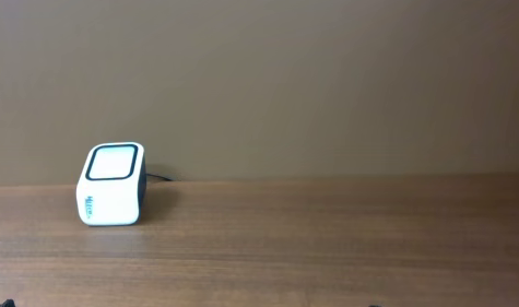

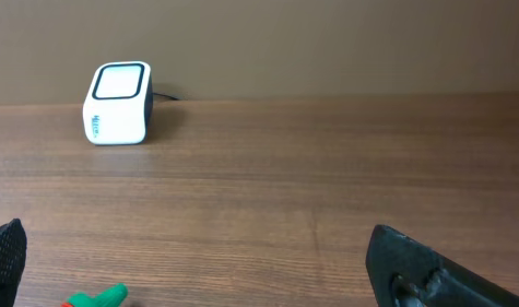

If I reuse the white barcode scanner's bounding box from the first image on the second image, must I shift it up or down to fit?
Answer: up
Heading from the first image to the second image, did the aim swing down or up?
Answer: down
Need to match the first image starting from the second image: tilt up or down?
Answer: up
